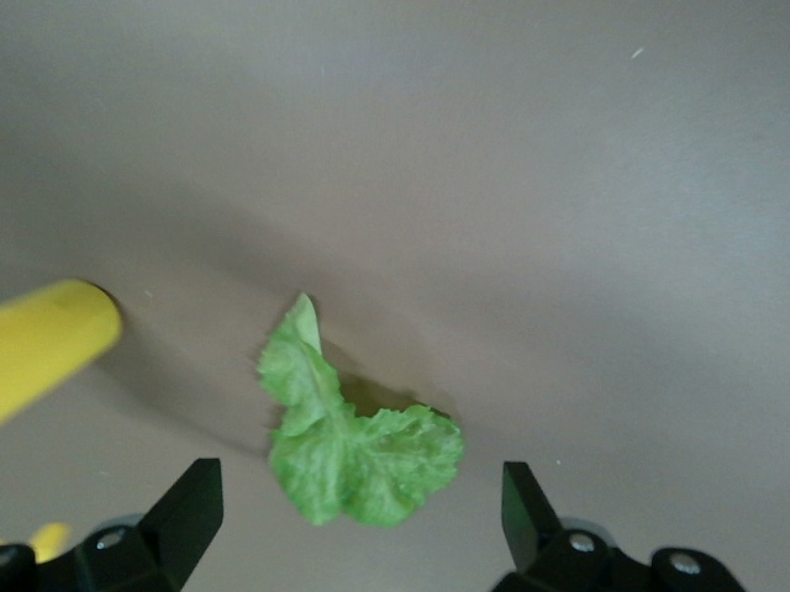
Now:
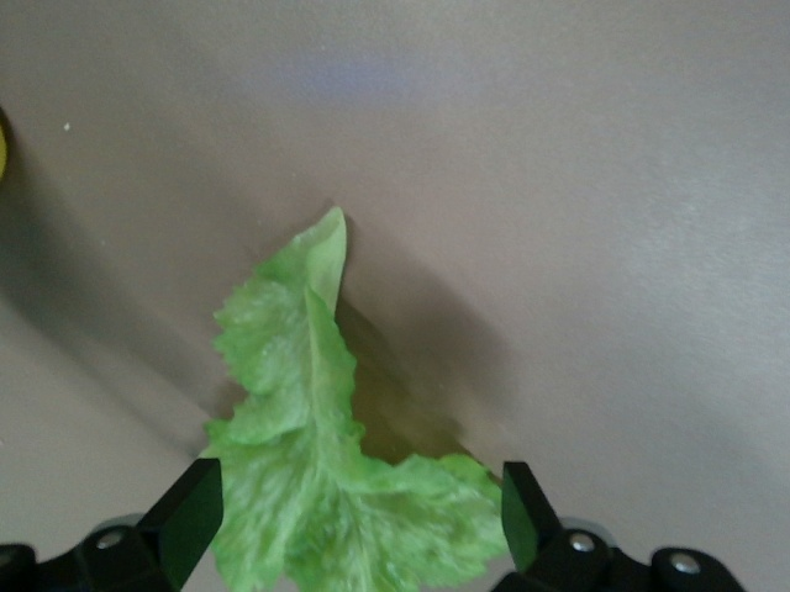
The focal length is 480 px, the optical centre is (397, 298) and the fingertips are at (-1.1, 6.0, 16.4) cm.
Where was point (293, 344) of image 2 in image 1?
[303, 372]
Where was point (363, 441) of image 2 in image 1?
[356, 412]
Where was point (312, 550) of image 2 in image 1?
[353, 491]
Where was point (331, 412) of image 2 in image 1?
[333, 401]
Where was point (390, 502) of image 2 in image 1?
[387, 446]
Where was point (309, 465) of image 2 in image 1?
[334, 438]
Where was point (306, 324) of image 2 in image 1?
[307, 360]
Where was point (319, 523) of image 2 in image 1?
[351, 472]
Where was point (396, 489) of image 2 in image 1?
[381, 432]
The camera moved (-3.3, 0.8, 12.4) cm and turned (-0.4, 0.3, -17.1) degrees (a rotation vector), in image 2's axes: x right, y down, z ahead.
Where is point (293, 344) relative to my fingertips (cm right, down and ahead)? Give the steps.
Same point in image 1: (303, 372)
Lens distortion: small
With the camera's turn undone = (303, 372) rotated by (0.4, -0.3, 17.1) degrees = (283, 337)
Disparity in x = 283 - 293 = -10 px
Pixels from centre = 283 - 397 = -114 px
Depth = (focal length · move right - pixels from centre · move ahead) / disparity = (480 · (-3.3) - (-114) · 12.4) / (-10) = (-1584 - (-1413.6)) / (-10) = -170.4 / (-10) = 17.0 cm
Right of the camera = (x - centre x) · depth / focal length = (293 - 397) · 17.0 / 480 = -3.7 cm
Down from the camera = (y - centre y) · depth / focal length = (344 - 298) · 17.0 / 480 = 1.6 cm
Offset = (right, down, depth) - fingertips = (-3.7, 1.6, 17.0) - (-1.1, 6.0, 16.4) = (-2.6, -4.4, 0.6) cm
Between the fingers? no
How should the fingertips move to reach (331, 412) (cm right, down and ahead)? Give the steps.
Same point in image 1: (333, 401)
Lens distortion: small
With the camera's turn undone = (333, 401) rotated by (0.4, -0.3, 17.1) degrees = (304, 374)
Disparity in y = 374 - 412 = -38 px
Pixels from centre = 374 - 298 = 76 px
Depth = (focal length · move down - pixels from centre · move ahead) / disparity = (480 · 0.8 - 76 · 12.4) / (-38) = (384 - 942.4) / (-38) = -558.4 / (-38) = 14.7 cm
Right of the camera = (x - centre x) · depth / focal length = (331 - 397) · 14.7 / 480 = -2.0 cm
Down from the camera = (y - centre y) · depth / focal length = (412 - 298) · 14.7 / 480 = 3.5 cm
Offset = (right, down, depth) - fingertips = (-2.0, 3.5, 14.7) - (-1.1, 6.0, 16.4) = (-0.9, -2.5, -1.7) cm
Between the fingers? no
